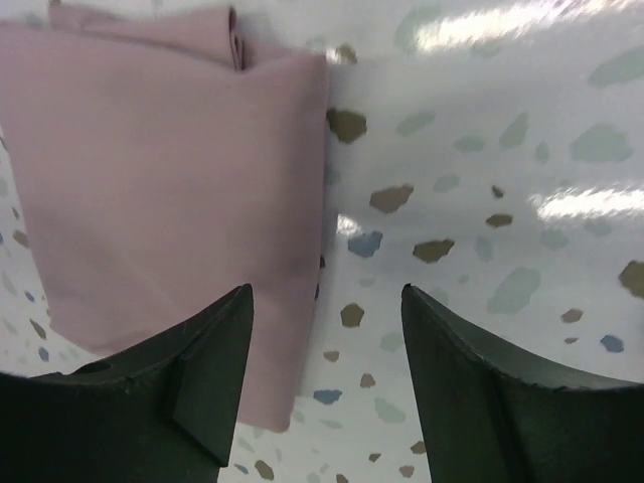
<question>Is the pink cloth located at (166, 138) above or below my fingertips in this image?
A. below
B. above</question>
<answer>B</answer>
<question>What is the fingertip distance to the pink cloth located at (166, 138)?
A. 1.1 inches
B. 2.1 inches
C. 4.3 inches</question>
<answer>C</answer>
